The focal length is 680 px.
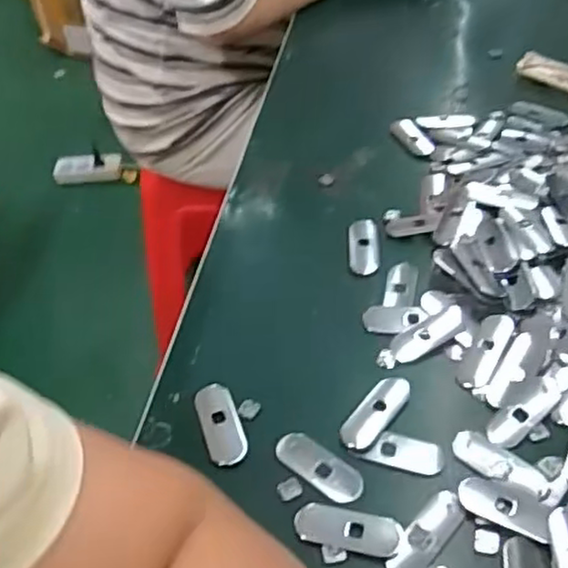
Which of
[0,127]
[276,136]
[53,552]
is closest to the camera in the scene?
[53,552]

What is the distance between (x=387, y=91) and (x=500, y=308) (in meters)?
0.27

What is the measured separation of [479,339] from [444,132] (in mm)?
212

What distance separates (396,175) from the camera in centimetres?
50.9

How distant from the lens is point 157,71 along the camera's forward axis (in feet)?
2.82

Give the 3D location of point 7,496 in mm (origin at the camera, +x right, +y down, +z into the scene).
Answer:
(-75, 58, 188)

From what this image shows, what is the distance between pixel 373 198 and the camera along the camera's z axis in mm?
494

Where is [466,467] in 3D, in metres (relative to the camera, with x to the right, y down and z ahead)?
(0.093, 0.093, 0.343)

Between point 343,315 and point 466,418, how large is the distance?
10.0cm

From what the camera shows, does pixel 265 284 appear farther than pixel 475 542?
Yes

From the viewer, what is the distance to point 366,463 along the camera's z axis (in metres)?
0.35

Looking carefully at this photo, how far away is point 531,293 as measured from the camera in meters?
0.40

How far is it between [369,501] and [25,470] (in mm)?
188

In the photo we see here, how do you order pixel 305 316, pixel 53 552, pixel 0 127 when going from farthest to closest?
pixel 0 127 → pixel 305 316 → pixel 53 552

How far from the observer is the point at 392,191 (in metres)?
0.50

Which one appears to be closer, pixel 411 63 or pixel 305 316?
pixel 305 316

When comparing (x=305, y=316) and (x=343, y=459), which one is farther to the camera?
(x=305, y=316)

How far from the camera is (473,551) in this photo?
1.028 ft

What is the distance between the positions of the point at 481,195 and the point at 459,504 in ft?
0.73

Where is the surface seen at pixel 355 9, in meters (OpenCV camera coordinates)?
(0.075, -0.289, 0.719)

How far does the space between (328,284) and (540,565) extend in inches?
8.18

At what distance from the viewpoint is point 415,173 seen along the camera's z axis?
509mm

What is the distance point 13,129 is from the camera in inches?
72.94
